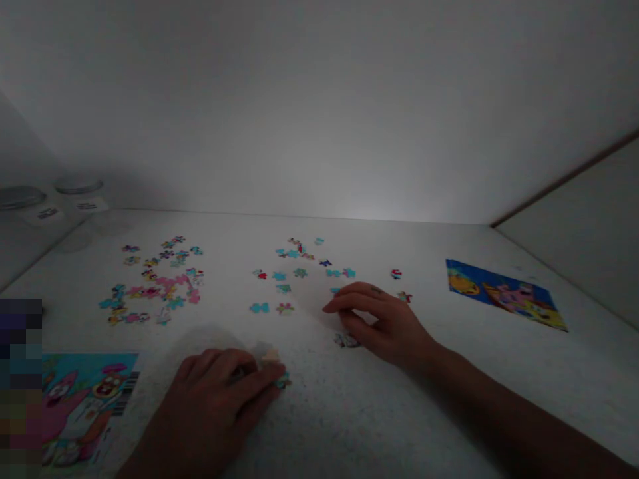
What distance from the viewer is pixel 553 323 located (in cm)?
39.5

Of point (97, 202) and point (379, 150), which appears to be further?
point (379, 150)

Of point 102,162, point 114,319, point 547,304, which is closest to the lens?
point 114,319

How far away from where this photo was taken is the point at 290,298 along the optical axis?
0.976 ft

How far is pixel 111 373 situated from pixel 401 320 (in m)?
0.300

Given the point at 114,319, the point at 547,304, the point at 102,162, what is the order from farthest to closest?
the point at 547,304
the point at 102,162
the point at 114,319

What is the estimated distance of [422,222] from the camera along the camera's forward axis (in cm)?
53.1

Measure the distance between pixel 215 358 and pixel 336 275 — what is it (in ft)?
0.740

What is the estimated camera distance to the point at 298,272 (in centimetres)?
34.0

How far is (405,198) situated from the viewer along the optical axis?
1.634ft

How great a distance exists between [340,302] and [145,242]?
336mm

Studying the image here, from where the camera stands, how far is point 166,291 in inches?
9.91

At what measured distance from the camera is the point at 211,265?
304mm

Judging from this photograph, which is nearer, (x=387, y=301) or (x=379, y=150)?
(x=387, y=301)

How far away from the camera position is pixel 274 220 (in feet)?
1.396

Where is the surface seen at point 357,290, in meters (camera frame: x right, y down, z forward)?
(0.039, 0.075, 0.243)

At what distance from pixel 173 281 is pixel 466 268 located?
512mm

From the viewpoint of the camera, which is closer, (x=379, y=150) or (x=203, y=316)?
(x=203, y=316)

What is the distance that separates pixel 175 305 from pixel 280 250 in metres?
0.194

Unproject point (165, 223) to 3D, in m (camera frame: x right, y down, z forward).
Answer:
(-0.294, -0.042, 0.346)

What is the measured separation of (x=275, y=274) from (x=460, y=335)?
0.933 feet

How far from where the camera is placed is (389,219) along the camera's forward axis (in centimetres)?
49.9

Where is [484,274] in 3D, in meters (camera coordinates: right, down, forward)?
(0.291, 0.086, 0.452)
